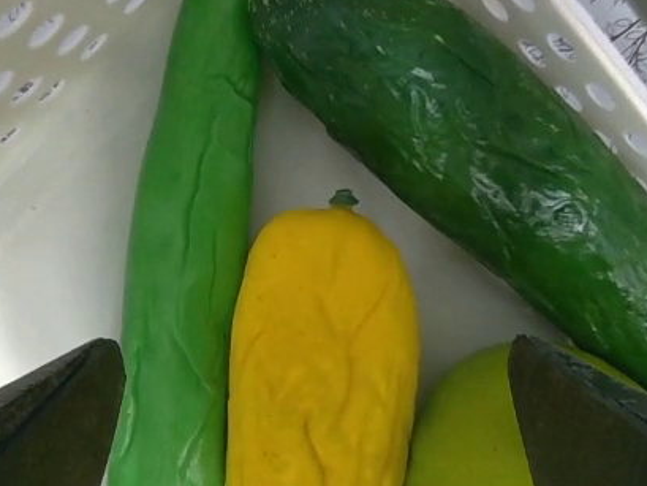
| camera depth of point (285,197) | 7.5 inches. |
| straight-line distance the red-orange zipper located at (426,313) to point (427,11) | No red-orange zipper in view. |
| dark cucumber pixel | (480,151) |
